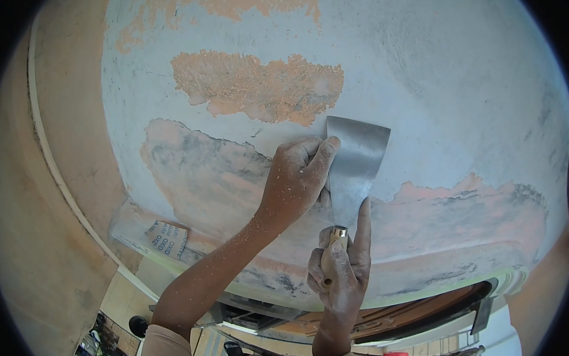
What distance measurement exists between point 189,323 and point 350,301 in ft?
0.742

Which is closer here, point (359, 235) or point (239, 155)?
point (359, 235)

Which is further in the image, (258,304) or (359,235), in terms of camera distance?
(258,304)

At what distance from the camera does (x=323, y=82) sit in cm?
18.3

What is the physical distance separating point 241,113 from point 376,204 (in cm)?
22.7

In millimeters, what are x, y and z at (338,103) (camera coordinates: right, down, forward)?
(57, -80, 194)

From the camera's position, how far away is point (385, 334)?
1.682 metres

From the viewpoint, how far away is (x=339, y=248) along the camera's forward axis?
0.193 metres

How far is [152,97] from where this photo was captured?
0.214 metres

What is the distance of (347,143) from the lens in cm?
20.5

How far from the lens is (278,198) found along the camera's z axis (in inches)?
7.30

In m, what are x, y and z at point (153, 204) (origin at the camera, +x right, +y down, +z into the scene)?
(-0.309, 0.060, 0.385)

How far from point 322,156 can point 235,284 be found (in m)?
0.319

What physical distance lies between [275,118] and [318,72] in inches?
2.85

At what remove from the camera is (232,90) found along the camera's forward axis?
0.663 feet

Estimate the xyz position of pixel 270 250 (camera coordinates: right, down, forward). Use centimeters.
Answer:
(-3.0, 15.3, 39.3)

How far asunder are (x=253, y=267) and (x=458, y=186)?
42.4 cm

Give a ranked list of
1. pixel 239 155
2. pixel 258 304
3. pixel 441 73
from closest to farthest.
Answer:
pixel 441 73
pixel 239 155
pixel 258 304

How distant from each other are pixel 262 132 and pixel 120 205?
419mm

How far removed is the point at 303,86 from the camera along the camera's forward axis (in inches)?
7.46

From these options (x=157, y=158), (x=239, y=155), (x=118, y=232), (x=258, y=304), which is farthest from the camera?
(x=258, y=304)

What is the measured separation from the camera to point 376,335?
176.4 centimetres
